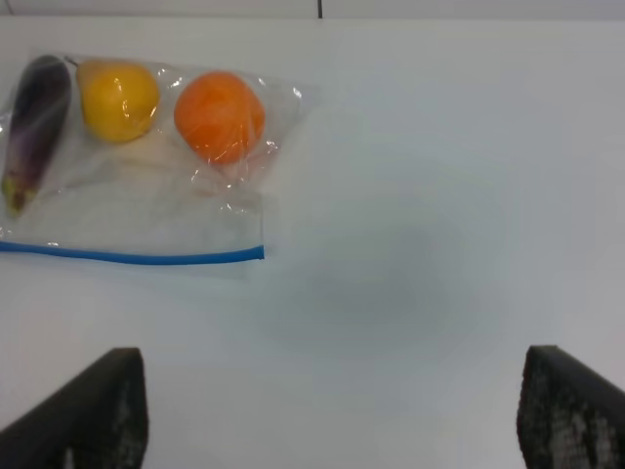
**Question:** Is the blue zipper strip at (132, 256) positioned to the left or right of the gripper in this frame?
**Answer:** left

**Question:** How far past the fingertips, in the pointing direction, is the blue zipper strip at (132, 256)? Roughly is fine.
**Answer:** 13 inches

